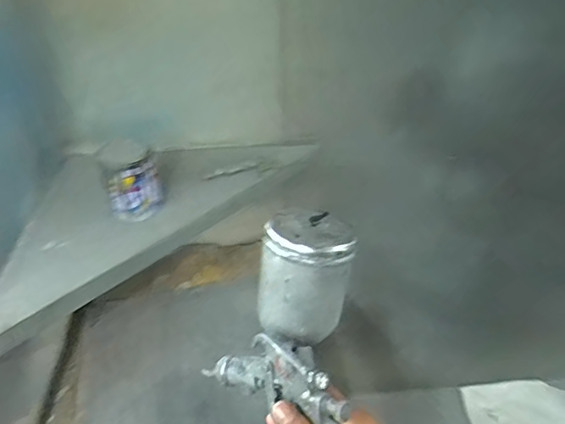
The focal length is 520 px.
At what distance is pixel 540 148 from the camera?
1.60 m

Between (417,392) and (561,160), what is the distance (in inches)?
33.04

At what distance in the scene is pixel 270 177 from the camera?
3.825ft

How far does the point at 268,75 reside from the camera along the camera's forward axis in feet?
3.86

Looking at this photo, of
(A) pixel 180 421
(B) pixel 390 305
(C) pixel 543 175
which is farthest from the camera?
(B) pixel 390 305

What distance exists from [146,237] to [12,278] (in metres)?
0.24

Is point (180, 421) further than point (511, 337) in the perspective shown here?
No

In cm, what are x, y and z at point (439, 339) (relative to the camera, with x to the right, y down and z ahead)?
(57.3, 46.8, 195.2)

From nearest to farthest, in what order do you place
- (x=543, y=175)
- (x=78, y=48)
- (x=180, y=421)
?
(x=180, y=421)
(x=78, y=48)
(x=543, y=175)

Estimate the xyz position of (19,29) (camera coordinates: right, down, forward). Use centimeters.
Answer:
(-55.2, -38.4, 106.1)

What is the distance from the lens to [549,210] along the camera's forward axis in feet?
5.58

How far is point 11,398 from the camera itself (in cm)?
89.7

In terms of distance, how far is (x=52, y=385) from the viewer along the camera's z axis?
40.66 inches

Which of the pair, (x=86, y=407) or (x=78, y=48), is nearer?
(x=86, y=407)

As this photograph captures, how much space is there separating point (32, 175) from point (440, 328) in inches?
58.91

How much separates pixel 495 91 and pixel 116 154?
1.18 m

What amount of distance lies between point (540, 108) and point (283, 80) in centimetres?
80.1

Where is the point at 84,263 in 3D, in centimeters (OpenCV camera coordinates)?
(-36.2, 9.4, 92.8)

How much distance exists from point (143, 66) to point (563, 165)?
122.1 cm

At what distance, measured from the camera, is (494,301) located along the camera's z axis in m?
1.91

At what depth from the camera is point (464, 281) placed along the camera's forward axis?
180.9 centimetres

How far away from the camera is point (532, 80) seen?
148.6cm
